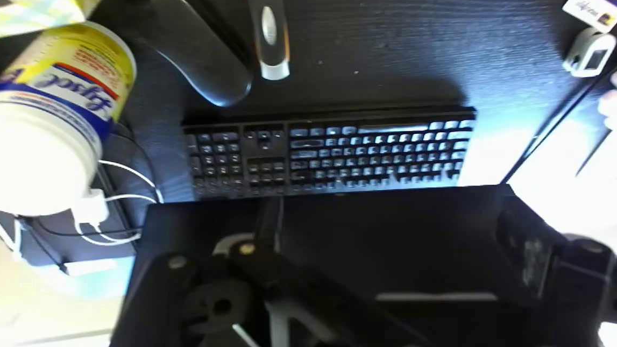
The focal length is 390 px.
**What's the as-the-crow-flies distance from the surface at (481, 211) to the keyboard seen at (332, 158)? Give it in mm. Reply in plain English.**
The distance separating the surface at (481, 211) and the keyboard seen at (332, 158) is roughly 226 mm.

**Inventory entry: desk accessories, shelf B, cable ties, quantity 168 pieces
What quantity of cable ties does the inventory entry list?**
168 pieces

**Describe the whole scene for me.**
A black keyboard lies on a dark, wood-grained desk, seen upside down from above, with a dark gripper across the bottom of the view. On the left are a white-lidded container with a yellow and blue label, a dark rounded object and some white and black cables. A grey and white tool-like handle with a bit of orange is at the top, and a small white device sits near the right edge.

**Along the camera's depth axis, how much farther is the surface at (109, 219) than the surface at (481, 211)? Give it in mm. Reply in plain English.**
Behind the surface at (481, 211), at a greater camera distance, sits the surface at (109, 219), by 105 mm.

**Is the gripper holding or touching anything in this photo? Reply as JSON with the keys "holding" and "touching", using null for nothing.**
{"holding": null, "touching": null}

**Range to the keyboard seen at (332, 158)? Give it in mm. Reply in plain English.**
The camera depth at the keyboard seen at (332, 158) is 599 mm.

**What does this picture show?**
It shows a dark desk from above with a black keyboard, a yellow-labelled container, cables and a few small items, with part of a dark gripper in the foreground.

**camera to the surface at (440, 8) longer than camera to the surface at (59, 234)? Reply YES or NO.**
NO.

